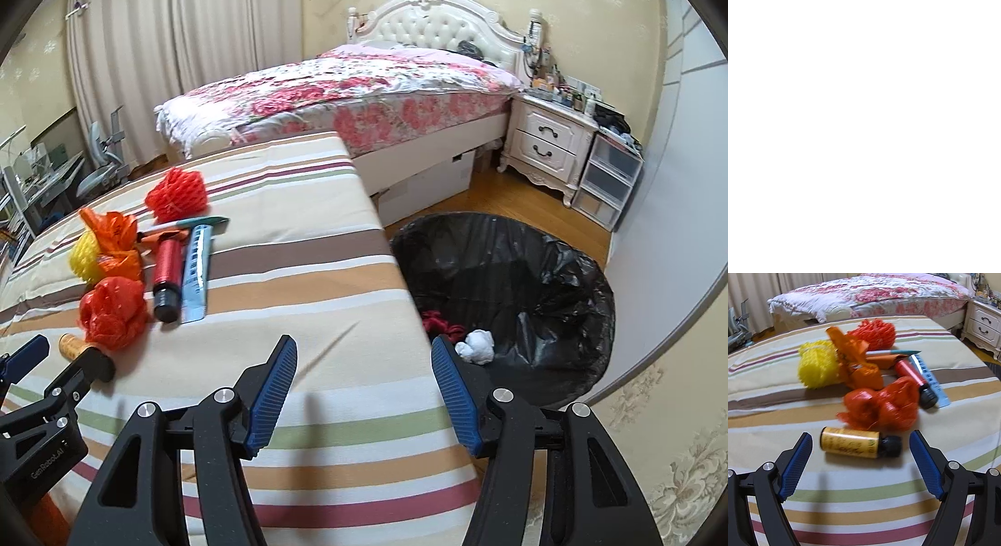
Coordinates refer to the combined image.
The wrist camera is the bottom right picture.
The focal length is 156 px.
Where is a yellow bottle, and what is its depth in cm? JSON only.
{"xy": [851, 443], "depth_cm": 12.5}
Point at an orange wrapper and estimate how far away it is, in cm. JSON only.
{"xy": [858, 366], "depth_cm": 17.0}
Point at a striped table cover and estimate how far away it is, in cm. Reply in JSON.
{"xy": [762, 427], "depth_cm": 16.5}
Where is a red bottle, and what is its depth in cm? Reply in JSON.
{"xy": [908, 368], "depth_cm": 18.6}
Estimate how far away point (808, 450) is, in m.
0.105
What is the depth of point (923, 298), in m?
0.767
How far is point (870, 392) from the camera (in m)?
0.144
